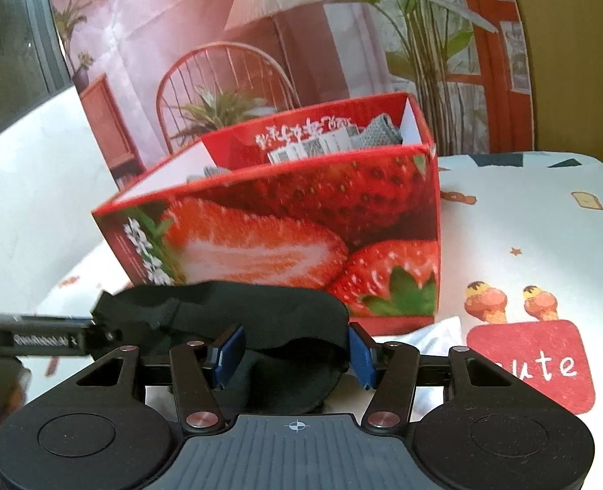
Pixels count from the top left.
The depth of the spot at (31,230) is 88.7cm.
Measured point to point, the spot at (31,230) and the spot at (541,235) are 148.0cm apart.
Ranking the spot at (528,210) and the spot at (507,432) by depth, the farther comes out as the spot at (528,210).
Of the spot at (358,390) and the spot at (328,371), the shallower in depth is the spot at (328,371).
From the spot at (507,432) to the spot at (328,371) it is 10.1cm.
